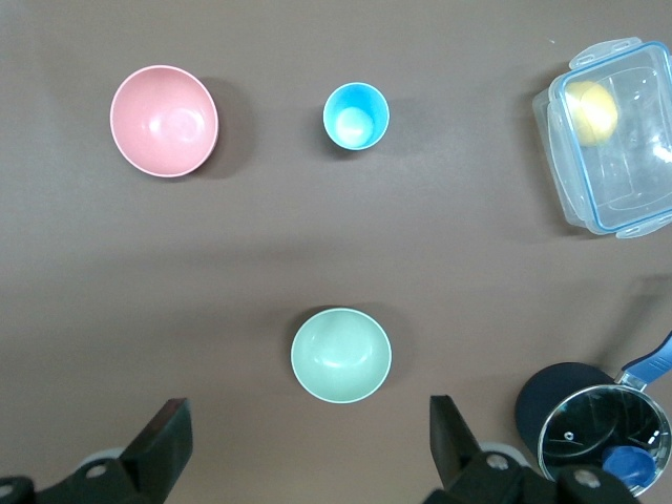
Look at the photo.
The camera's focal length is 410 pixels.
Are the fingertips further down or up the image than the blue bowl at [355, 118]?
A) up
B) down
B
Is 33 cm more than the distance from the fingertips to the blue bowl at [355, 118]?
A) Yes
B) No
B
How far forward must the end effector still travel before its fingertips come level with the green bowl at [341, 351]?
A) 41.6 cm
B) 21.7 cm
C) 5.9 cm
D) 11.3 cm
A
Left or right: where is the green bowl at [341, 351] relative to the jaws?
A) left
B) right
B
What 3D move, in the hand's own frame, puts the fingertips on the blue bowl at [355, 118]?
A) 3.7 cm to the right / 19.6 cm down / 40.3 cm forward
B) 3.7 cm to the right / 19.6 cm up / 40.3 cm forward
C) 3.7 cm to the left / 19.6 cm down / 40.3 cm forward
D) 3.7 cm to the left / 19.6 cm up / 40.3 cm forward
B
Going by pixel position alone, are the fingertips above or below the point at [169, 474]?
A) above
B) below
A
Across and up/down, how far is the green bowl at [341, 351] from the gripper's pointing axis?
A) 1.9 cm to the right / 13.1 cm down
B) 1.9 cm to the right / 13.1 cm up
A
